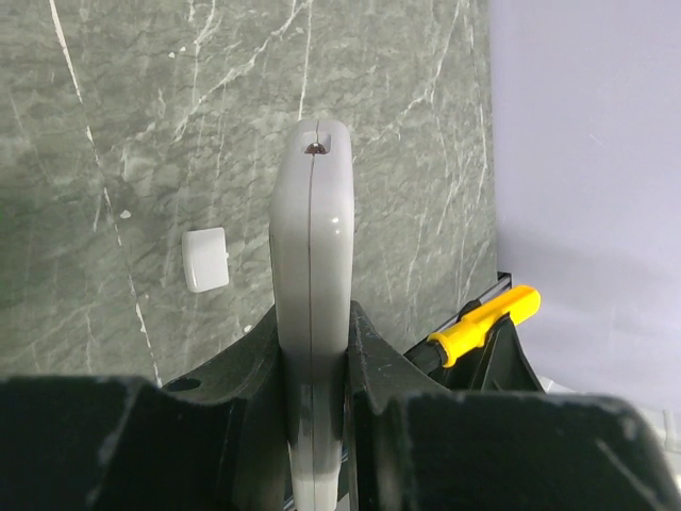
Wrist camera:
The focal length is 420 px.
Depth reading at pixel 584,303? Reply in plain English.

The camera sees pixel 584,303 at a depth of 705 mm.

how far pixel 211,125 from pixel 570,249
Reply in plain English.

As the crow flies, pixel 211,125 to pixel 570,249 is 615 mm.

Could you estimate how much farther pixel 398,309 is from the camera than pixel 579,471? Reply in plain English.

Pixel 398,309 is more remote from the camera than pixel 579,471 by 506 mm.

